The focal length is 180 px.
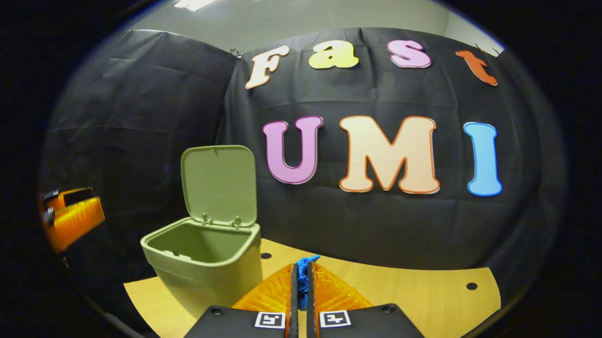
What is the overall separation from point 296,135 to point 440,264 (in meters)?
0.817

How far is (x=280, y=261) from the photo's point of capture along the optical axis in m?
0.562

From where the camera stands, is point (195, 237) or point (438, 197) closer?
point (195, 237)

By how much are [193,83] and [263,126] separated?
1.721 ft

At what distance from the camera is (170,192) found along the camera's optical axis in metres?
0.632

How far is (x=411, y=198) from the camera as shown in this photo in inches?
19.45

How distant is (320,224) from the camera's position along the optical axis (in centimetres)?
64.3

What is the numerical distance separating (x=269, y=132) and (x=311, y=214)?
1.412 feet

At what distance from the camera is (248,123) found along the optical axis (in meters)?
0.814

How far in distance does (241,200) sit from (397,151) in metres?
0.503

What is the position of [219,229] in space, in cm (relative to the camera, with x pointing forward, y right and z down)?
(34.8, -18.8, 15.2)

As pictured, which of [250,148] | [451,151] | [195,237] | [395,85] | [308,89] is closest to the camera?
[195,237]

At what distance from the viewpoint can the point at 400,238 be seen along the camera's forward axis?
501 millimetres

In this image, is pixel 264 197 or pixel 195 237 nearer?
pixel 195 237

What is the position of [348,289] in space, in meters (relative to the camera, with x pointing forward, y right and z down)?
(0.083, 0.030, 0.086)

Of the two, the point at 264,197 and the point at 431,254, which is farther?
the point at 264,197

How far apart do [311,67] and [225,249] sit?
861mm

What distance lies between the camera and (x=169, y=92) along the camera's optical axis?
60.1 cm

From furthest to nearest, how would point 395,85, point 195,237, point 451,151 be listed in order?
1. point 395,85
2. point 451,151
3. point 195,237

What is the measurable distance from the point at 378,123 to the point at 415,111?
0.156m

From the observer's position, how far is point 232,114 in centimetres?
87.8

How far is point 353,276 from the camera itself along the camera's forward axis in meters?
0.461

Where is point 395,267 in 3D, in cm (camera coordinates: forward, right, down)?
(49.6, 36.2, 41.6)
